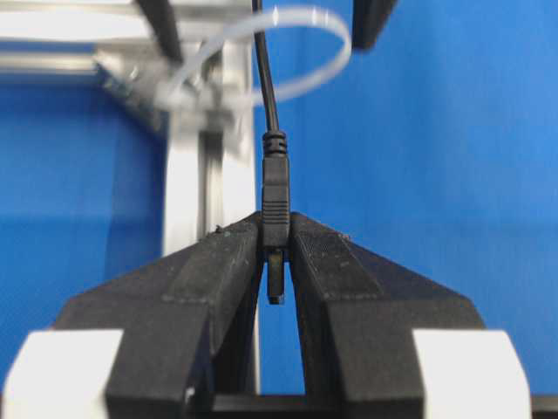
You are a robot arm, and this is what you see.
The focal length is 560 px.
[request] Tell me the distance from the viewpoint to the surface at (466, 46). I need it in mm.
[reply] The surface at (466, 46) sits about 254 millimetres away.
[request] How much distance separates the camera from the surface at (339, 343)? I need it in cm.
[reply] Close to 6.7 centimetres.
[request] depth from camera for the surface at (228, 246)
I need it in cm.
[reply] About 10.9 centimetres.
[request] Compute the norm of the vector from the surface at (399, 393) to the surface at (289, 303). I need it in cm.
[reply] Close to 13.6 centimetres.
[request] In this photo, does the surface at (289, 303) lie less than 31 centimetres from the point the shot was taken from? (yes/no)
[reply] yes
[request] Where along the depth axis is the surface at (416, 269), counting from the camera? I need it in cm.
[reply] That's 20.6 centimetres.
